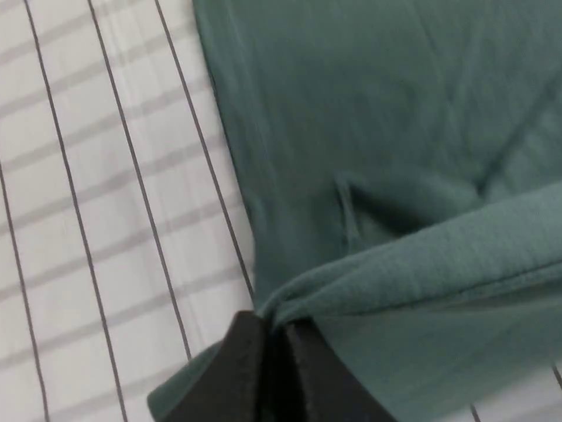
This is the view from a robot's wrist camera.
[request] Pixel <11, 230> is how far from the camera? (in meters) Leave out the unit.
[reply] 0.359
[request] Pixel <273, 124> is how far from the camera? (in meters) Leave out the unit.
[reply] 0.345
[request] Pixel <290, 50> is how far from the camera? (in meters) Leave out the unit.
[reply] 0.349
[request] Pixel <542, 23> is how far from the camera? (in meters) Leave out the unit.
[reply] 0.323
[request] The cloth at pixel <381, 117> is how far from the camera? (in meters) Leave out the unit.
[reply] 0.331
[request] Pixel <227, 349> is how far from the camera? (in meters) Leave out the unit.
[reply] 0.095
